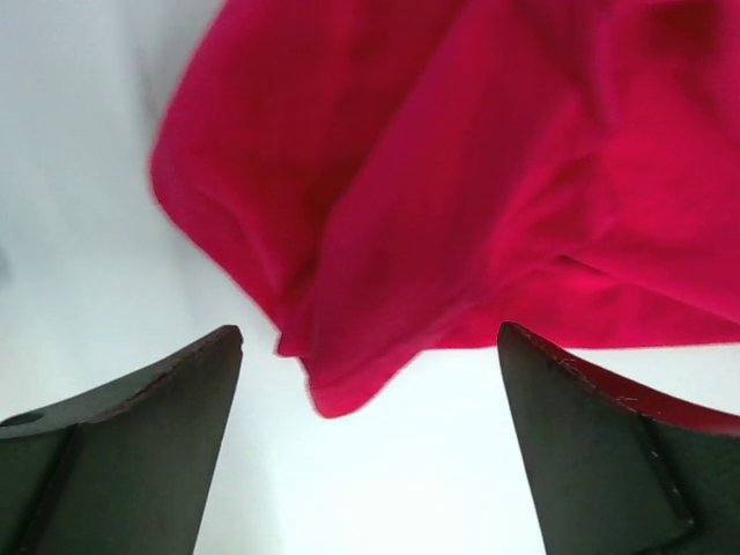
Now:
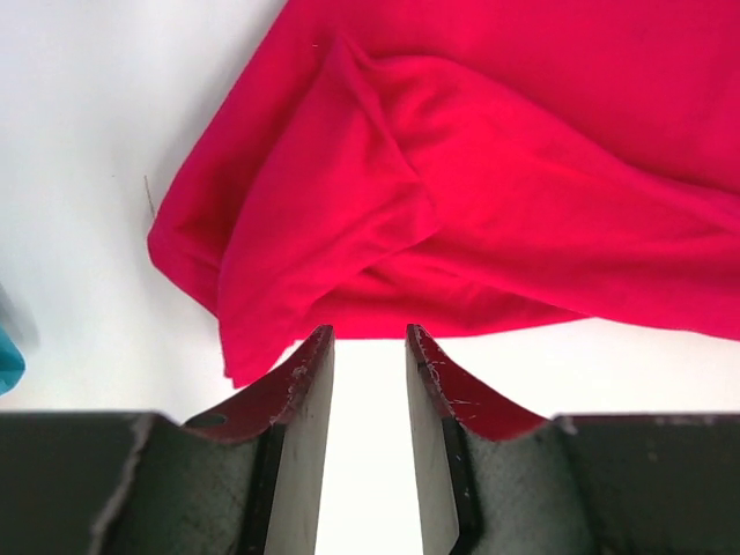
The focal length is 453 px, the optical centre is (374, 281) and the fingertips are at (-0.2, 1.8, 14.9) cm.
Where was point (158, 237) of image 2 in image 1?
[164, 160]
